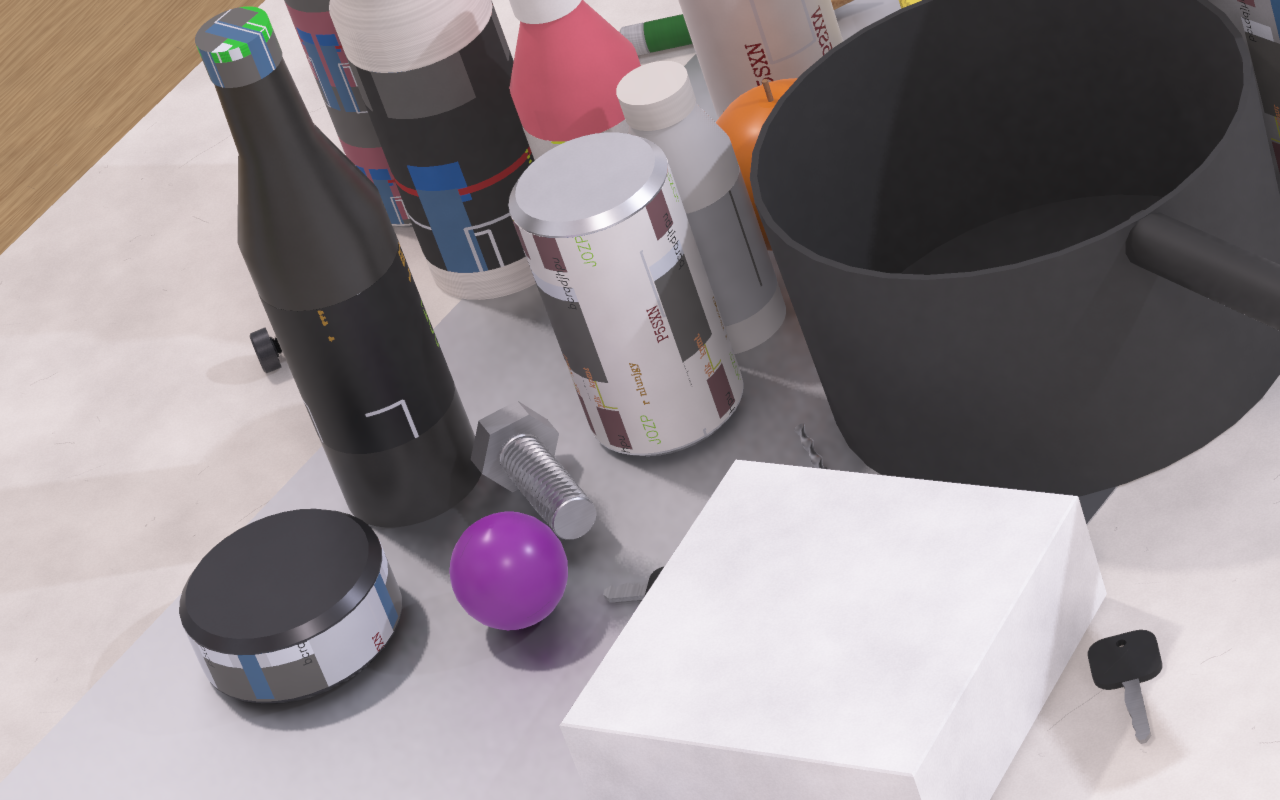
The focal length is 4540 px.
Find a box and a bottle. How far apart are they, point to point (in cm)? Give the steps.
Box: pixel (840, 642), depth ≈ 165.1 cm
Bottle: pixel (337, 291), depth ≈ 179.3 cm
Gap across the image ≈ 23.3 cm
Depth gap = 179.3 - 165.1 = 14.2 cm
Distance = sqrt(gap across the image^2 + depth gap^2) = sqrt(23.3^2 + 14.2^2) = 27.3 cm
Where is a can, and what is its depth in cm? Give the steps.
Location: (290, 606)
Edges: (193, 648), (388, 564)
Size in the image = sqrt((388 - 193)^2 + (648 - 564)^2) = 212 px
True size ≈ 8.3 cm
Distance = focal length * true size / size in the image = 4540 * 8.3 / 212 = 177.7 cm
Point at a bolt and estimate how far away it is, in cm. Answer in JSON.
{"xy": [532, 467], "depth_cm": 183.0}
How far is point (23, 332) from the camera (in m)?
2.061
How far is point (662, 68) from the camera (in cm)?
184.4
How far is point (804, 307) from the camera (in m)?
1.768
